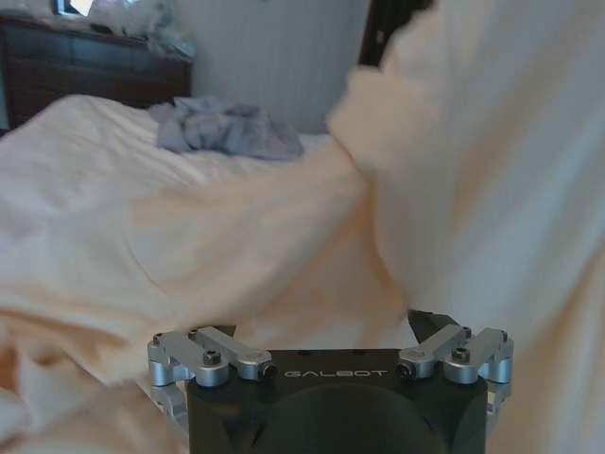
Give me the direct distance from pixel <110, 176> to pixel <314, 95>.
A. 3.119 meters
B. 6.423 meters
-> A
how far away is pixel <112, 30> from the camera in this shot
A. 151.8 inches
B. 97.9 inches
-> B
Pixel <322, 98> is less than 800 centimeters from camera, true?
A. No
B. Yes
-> B
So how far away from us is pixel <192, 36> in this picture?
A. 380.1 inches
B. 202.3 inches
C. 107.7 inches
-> C
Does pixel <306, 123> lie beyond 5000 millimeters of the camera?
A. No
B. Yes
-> A
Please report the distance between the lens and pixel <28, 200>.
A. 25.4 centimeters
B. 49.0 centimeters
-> B
